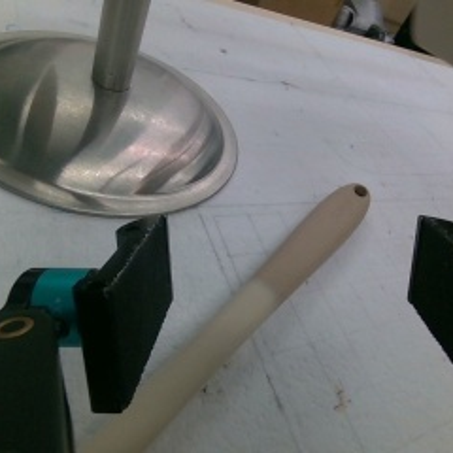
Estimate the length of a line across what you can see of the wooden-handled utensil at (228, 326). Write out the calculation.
True size ≈ 1.4 cm
Edges: (216, 314), (244, 342)
Size in the image = √((244 − 216)² + (342 − 314)²) = 40 px
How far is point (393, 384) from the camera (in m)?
0.17
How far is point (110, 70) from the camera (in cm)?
18.9
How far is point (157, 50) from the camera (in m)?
0.28
